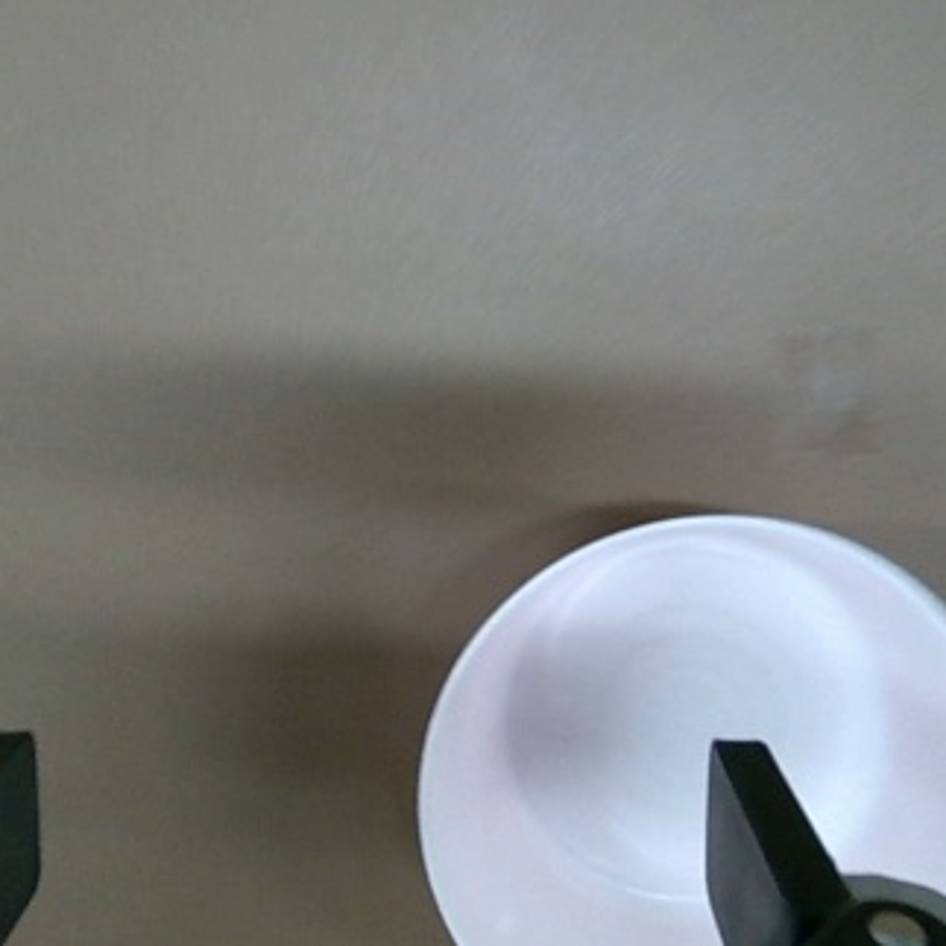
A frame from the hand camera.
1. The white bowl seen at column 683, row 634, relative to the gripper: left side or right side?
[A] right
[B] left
[A] right
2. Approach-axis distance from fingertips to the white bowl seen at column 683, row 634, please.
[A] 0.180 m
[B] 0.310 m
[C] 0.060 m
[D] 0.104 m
[D] 0.104 m
